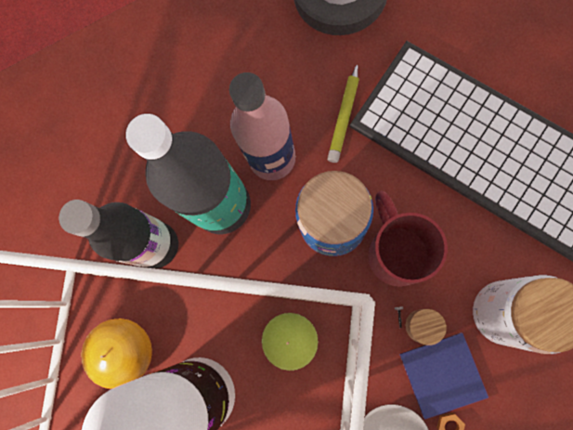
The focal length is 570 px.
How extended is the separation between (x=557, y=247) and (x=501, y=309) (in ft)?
0.517

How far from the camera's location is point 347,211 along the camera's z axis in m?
0.578

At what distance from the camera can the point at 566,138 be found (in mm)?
678

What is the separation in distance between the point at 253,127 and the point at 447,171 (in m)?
0.264

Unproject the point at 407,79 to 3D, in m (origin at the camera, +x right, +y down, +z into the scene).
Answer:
(0.149, -0.168, 0.707)

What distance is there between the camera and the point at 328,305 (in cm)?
68.4

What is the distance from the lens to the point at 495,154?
0.681m

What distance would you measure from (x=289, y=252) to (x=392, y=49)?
0.954 ft

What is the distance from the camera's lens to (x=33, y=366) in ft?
2.288

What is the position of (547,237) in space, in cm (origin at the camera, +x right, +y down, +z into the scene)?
(30.1, 2.6, 66.4)

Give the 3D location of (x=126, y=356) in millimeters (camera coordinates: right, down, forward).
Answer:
(-178, 157, 623)

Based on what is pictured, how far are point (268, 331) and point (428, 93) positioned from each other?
34.7cm

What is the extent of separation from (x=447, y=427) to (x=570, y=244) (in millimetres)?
252

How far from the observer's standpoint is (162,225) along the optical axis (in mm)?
661

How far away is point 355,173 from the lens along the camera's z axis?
0.707 meters

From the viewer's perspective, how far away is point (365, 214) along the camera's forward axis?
576mm

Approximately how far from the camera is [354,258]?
0.690 meters
